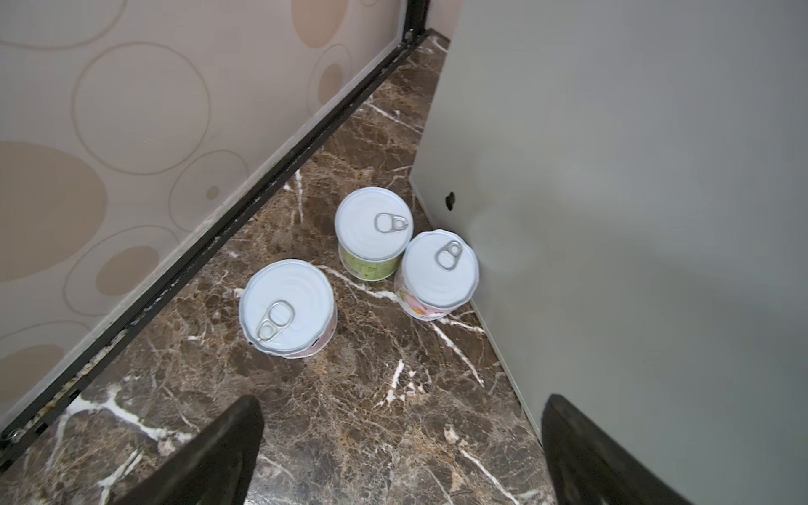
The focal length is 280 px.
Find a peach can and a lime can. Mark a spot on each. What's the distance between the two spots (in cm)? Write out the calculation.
Peach can: at (439, 270), depth ≈ 27.1 cm
Lime can: at (373, 225), depth ≈ 27.6 cm
Gap in the image plane ≈ 7.5 cm
Depth gap = 27.6 - 27.1 = 0.5 cm
Straight-line distance = sqrt(gap in the image plane^2 + depth gap^2) = sqrt(7.5^2 + 0.5^2) = 7.5 cm
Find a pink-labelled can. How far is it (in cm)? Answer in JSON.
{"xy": [287, 306], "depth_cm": 23.6}
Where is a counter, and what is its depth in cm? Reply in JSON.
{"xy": [459, 392], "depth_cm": 29.3}
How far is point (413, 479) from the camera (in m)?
0.260
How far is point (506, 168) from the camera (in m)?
0.207
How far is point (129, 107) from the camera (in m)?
0.218
